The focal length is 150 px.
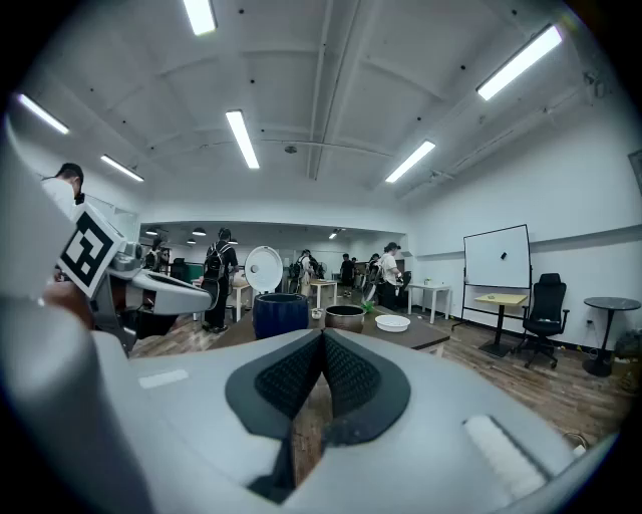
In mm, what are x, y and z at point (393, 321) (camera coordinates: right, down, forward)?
(463, 449, 908)

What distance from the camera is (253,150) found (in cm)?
189.9

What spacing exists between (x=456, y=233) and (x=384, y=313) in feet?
9.038

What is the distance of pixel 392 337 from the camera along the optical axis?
27.59 inches

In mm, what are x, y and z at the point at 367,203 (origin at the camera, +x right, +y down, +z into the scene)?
(1153, -1348, 3815)

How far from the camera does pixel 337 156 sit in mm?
2881

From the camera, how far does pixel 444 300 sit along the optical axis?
9.059ft

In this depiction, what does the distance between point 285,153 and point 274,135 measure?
1.772 feet

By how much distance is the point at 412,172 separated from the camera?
2912 mm

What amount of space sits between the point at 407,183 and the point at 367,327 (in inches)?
152.41

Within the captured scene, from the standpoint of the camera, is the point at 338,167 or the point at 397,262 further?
the point at 397,262

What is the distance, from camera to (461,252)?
2.420 meters

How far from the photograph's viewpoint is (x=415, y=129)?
1844 millimetres

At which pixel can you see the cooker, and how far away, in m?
(281,313), 0.627 m

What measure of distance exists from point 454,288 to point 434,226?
4.833 ft

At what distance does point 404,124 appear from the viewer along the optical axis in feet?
6.065

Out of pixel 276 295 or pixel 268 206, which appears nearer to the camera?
pixel 276 295

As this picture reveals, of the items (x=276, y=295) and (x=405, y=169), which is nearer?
(x=276, y=295)
